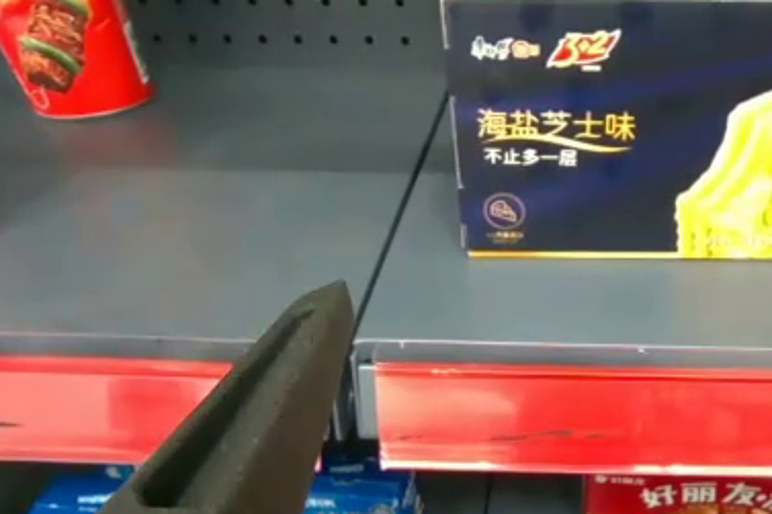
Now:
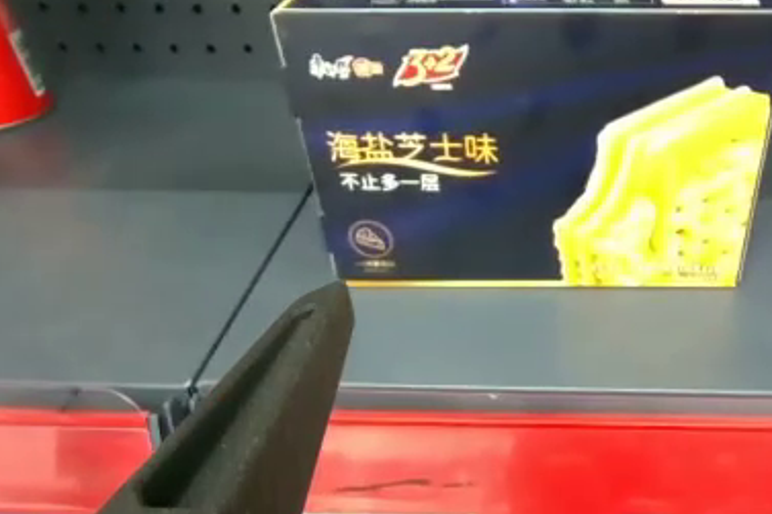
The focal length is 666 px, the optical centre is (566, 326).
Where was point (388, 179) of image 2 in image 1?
[529, 154]
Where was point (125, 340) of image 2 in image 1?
[279, 304]
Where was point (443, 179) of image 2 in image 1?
[581, 154]
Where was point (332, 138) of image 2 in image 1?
[483, 115]
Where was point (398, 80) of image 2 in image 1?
[551, 62]
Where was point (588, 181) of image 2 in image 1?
[714, 157]
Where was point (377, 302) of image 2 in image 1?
[501, 271]
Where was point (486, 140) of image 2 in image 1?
[625, 118]
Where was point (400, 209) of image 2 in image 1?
[535, 183]
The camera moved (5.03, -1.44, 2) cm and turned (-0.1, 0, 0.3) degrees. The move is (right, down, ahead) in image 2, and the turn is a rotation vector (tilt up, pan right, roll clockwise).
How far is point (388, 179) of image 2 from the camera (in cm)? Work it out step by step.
Same point in image 1: (529, 154)
Lens distortion: small
Corrected for the turn = (529, 154) rotated by (0.1, 0, -0.3) degrees = (528, 153)
Parallax in x = 528 - 388 = 140 px
Pixels from centre = 528 - 566 = -38 px
Depth = (focal length * move right - pixels from centre * move ahead) / parallax = (666 * 5.03 - (-38) * 2) / 140 = (3349.98 - (-76)) / 140 = 3425.98 / 140 = 24.5 cm
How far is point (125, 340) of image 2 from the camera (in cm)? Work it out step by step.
Same point in image 1: (279, 304)
Lens distortion: small
Corrected for the turn = (279, 304) rotated by (0.1, 0, -0.3) degrees = (279, 304)
Parallax in x = 279 - 125 = 154 px
Pixels from centre = 279 - 566 = -287 px
Depth = (focal length * move right - pixels from centre * move ahead) / parallax = (666 * 5.03 - (-287) * 2) / 154 = (3349.98 - (-574)) / 154 = 3923.98 / 154 = 25.5 cm
